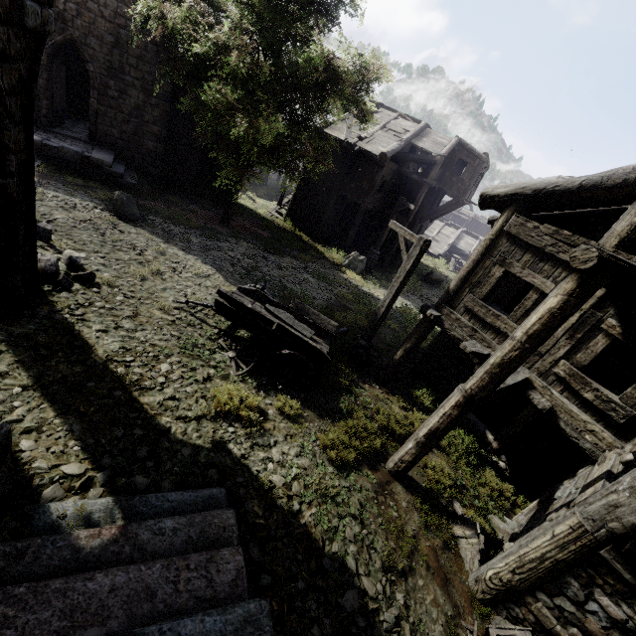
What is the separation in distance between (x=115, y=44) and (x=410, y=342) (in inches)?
725

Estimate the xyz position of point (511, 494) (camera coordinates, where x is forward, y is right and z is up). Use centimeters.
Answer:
(788, 479, -437)

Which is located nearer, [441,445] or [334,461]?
[334,461]

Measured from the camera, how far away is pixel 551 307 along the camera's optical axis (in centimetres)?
464

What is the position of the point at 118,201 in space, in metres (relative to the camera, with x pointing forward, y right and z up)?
(11.93, -7.47, 4.38)

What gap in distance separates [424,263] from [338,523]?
2995cm

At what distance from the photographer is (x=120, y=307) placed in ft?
24.4

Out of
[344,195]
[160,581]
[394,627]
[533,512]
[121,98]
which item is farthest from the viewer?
[344,195]

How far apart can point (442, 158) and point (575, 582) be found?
21.5 m

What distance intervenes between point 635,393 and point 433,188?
1916 cm

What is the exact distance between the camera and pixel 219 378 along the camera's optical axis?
687 cm

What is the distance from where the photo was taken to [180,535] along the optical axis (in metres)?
3.67

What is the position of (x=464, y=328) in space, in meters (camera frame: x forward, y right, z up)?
(8.13, 3.75, -0.27)

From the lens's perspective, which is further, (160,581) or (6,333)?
(6,333)

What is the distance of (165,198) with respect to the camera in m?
16.9

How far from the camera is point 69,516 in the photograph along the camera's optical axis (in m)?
3.66

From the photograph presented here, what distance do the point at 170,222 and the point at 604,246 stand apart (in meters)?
14.7

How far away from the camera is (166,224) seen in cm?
1369

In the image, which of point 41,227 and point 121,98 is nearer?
point 41,227

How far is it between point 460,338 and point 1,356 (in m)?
9.22

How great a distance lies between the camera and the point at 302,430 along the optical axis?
262 inches

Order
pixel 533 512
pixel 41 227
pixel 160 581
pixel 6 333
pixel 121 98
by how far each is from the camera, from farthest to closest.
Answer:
pixel 121 98 → pixel 41 227 → pixel 533 512 → pixel 6 333 → pixel 160 581

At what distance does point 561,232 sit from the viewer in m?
4.47
